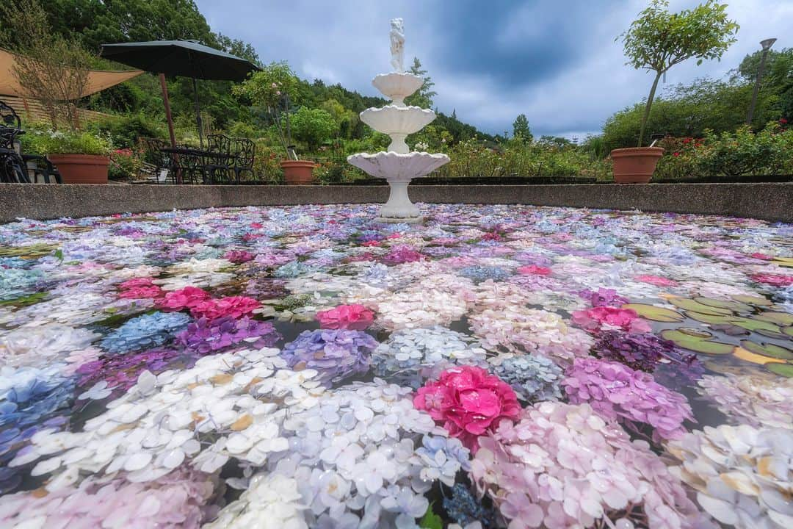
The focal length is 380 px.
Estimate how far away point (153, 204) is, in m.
4.111
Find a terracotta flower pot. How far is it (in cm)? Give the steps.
Pixel: (81, 168)
Endpoints: (49, 159), (106, 171)
Apparent size = sqrt((106 - 49)^2 + (171 - 159)^2) = 58 px
Actual size: about 57.0 cm
Depth = focal length * actual size / apparent size = 380 * 57.0 / 58 = 373.4 cm
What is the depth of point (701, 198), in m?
3.554
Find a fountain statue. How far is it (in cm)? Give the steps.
Pixel: (398, 131)
Endpoints: (396, 18), (399, 221)
Apparent size = sqrt((399 - 396)^2 + (221 - 18)^2) = 203 px
Actual size: about 185.9 cm
Depth = focal length * actual size / apparent size = 380 * 185.9 / 203 = 348.0 cm
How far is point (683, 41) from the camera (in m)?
3.899
